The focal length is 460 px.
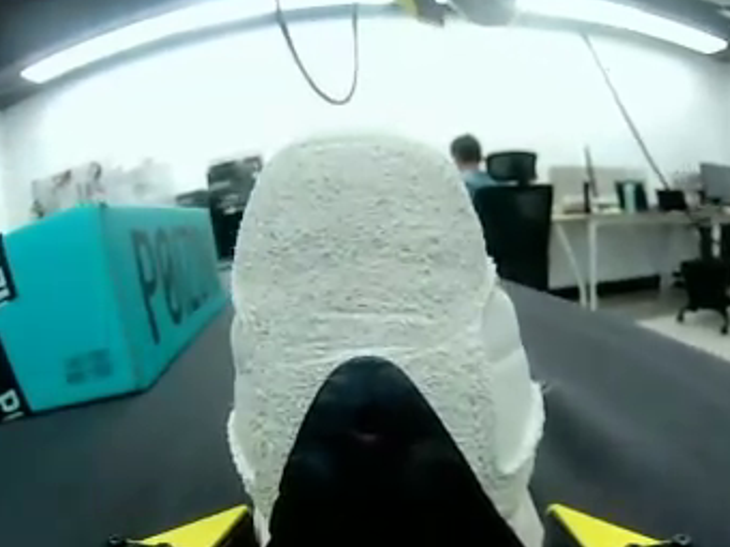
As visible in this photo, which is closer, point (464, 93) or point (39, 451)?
point (39, 451)

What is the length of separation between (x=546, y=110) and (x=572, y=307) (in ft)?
11.275

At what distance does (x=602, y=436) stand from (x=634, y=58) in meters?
4.482

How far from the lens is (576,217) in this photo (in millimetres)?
2839

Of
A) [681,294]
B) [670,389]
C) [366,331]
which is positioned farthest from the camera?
[681,294]

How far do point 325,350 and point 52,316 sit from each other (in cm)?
34.0

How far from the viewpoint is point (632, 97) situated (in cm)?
337.5

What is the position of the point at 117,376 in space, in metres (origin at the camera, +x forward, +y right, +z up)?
(0.322, -0.203, -0.074)

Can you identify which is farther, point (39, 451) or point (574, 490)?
point (39, 451)

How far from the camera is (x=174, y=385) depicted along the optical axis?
0.342 metres

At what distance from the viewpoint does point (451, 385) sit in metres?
0.077

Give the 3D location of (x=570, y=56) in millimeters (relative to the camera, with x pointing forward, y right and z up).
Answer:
(3276, 1657, 1929)

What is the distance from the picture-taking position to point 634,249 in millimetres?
3463

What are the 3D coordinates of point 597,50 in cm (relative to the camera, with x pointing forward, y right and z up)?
(329.9, 195.9, 208.6)

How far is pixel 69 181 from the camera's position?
2.962 metres

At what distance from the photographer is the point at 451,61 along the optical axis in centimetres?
319.2

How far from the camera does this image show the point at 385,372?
0.074 m

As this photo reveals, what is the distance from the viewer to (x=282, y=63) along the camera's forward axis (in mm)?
3043

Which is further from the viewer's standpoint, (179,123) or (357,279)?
(179,123)

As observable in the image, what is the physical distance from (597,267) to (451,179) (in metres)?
3.874

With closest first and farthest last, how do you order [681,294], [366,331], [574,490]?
[366,331] → [574,490] → [681,294]

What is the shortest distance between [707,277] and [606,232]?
1065 mm

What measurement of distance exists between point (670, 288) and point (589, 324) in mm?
4062
